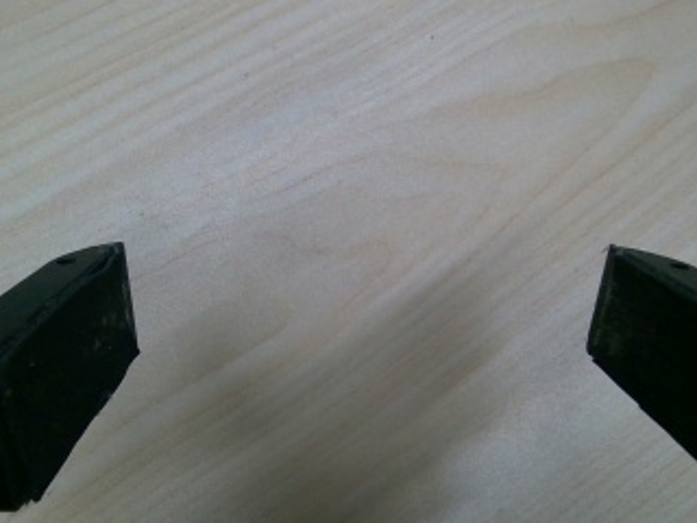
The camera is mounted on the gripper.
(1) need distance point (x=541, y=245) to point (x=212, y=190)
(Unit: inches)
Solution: 3.5
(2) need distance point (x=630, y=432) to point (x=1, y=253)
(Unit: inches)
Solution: 6.6
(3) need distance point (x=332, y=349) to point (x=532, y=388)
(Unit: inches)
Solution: 2.1
